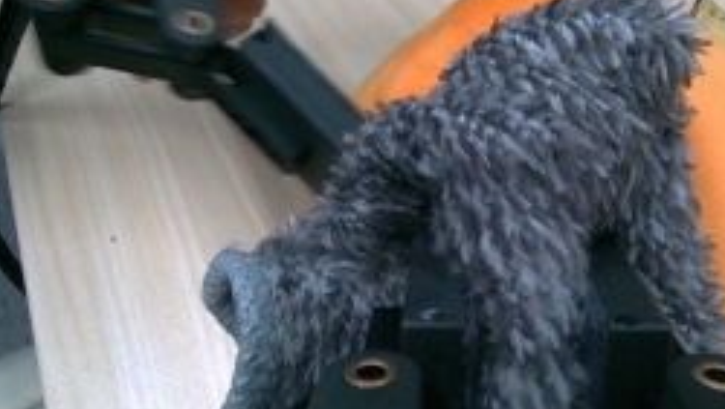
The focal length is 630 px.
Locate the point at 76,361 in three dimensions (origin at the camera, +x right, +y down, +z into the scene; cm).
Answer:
(-9.1, 5.1, 21.5)

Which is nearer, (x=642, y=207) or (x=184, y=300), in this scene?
(x=642, y=207)

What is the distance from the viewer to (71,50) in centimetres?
12.5

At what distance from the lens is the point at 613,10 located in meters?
0.082

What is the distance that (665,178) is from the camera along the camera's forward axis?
8.5 centimetres

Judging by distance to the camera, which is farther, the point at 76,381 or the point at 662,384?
the point at 76,381

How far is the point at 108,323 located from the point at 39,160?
0.093 meters

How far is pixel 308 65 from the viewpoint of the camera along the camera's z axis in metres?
0.122

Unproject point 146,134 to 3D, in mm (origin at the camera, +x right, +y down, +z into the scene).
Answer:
(-90, -29, 281)

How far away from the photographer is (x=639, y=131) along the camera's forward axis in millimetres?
81

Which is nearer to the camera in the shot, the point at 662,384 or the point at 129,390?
the point at 662,384

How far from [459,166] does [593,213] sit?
19mm

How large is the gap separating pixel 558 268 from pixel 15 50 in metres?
0.284

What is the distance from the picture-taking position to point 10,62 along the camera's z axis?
0.968 feet

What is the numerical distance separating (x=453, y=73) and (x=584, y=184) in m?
0.024

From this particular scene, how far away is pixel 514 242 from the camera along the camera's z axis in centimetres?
7.7

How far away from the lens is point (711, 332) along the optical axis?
0.273ft

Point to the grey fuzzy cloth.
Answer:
(529, 213)
